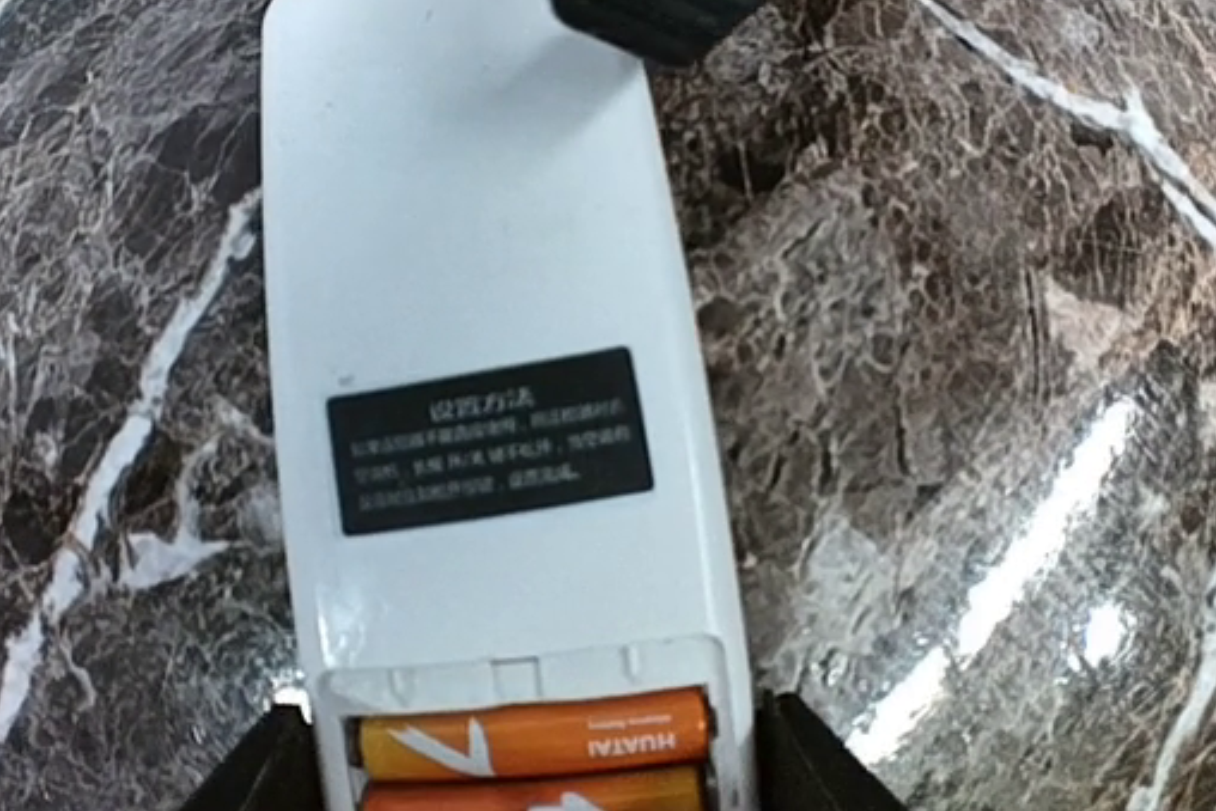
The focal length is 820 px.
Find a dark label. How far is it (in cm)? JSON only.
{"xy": [549, 434], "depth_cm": 9.3}
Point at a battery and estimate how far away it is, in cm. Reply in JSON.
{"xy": [537, 740], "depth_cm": 8.4}
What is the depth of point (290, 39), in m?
0.110
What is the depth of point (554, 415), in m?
0.093
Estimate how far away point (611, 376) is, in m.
0.093
